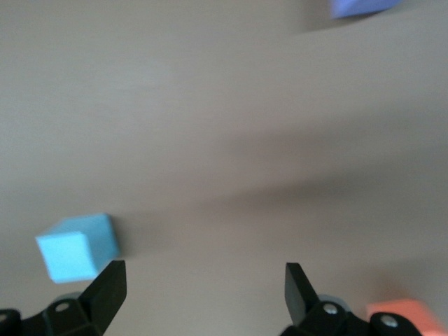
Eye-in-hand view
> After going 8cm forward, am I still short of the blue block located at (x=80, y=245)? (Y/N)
Y
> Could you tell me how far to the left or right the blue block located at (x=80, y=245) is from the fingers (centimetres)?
16.6cm to the left
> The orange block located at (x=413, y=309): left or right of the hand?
Right
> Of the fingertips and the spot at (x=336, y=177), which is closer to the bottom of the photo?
The fingertips
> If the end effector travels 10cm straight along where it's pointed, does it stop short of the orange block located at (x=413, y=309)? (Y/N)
Y
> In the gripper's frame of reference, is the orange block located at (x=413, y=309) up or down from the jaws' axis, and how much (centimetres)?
16.0cm down
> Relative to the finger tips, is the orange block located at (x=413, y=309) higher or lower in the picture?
Lower
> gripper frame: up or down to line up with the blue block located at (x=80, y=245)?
Down
